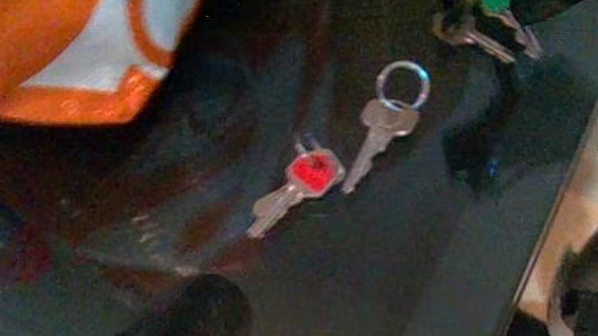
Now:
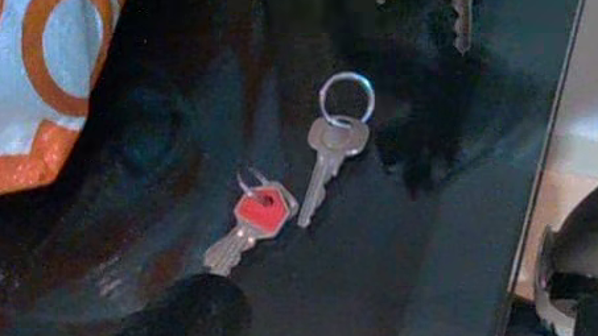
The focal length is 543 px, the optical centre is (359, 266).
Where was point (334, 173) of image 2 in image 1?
[382, 149]
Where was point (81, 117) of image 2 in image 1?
[163, 68]
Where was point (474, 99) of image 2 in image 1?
[517, 102]
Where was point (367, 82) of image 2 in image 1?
[424, 72]
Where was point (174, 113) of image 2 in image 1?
[244, 78]
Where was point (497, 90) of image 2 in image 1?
[539, 97]
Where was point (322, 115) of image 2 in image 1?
[378, 97]
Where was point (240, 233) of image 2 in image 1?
[291, 189]
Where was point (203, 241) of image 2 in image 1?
[254, 194]
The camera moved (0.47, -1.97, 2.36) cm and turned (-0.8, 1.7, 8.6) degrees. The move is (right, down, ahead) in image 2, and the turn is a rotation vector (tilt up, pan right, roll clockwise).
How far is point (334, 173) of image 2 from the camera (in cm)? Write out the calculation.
Match in image 1: (382, 149)
Lens distortion: small
With the camera's turn undone = (382, 149) rotated by (0.8, -1.7, -8.6) degrees = (348, 140)
Shift in y = 140 - 173 = -33 px
Pixels from centre = 140 - 266 = -126 px
Depth = (focal length * move down - pixels from centre * move ahead) / shift = (543 * (-1.97) - (-126) * 2.36) / (-33) = (-1069.71 - (-297.36)) / (-33) = -772.35 / (-33) = 23.4 cm
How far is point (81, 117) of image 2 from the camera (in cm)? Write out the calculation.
Match in image 1: (163, 68)
Lens distortion: small
With the camera's turn undone = (163, 68) rotated by (0.8, -1.7, -8.6) degrees = (115, 90)
Shift in x = 115 - 81 = 34 px
Pixels from centre = 115 - 359 = -244 px
Depth = (focal length * move right - pixels from centre * move ahead) / shift = (543 * 0.47 - (-244) * 2.36) / 34 = (255.21 - (-575.84)) / 34 = 831.05 / 34 = 24.4 cm
